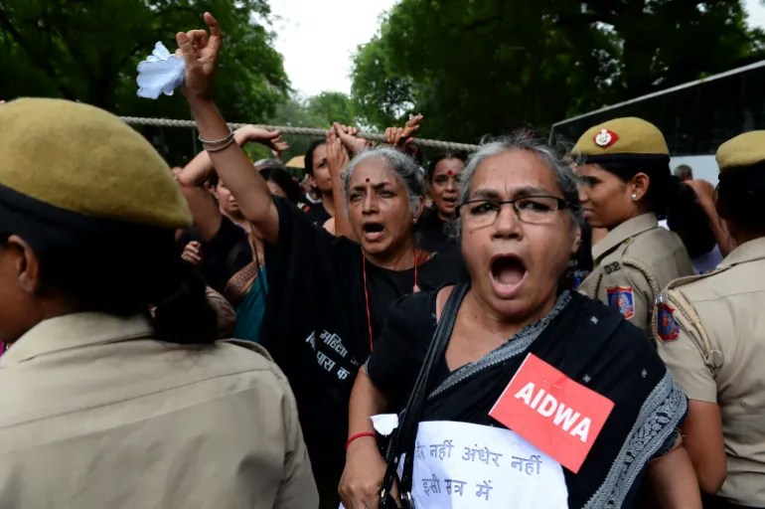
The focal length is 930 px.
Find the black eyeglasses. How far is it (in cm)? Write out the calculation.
Pixel: (520, 205)
Edges: (457, 213), (567, 206)
Size in the image = √((567 − 457)² + (213 − 206)²) = 110 px
Real size ≈ 14.0 cm
Distance from the camera = focal length × real size / size in the image = 930 × 14.0 / 110 = 118.4 cm
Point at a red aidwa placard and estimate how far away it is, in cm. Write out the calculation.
Pixel: (552, 412)
Edges: (510, 383), (594, 440)
Size in the image = √((594 − 510)² + (440 − 383)²) = 102 px
Real size ≈ 12.0 cm
Distance from the camera = focal length × real size / size in the image = 930 × 12.0 / 102 = 109.4 cm
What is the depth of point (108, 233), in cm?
91.2
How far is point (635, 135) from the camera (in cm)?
150.7
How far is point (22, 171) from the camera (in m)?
0.885
